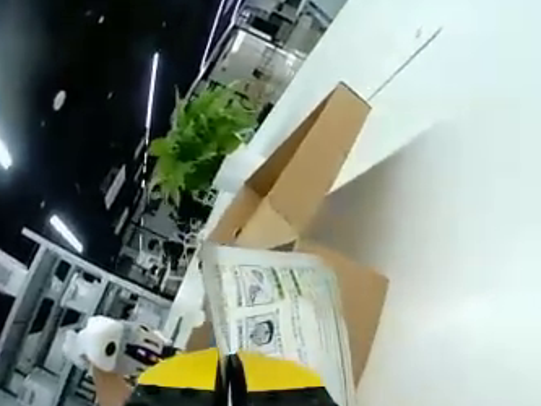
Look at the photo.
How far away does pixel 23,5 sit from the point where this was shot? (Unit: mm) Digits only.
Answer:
1546
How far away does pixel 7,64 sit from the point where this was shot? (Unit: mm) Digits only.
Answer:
1698
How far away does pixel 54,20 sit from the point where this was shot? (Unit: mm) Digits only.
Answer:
1959
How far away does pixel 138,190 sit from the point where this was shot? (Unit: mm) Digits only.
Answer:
4529
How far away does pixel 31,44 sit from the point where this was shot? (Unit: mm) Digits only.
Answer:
1857
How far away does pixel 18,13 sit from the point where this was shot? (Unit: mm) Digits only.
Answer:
1549
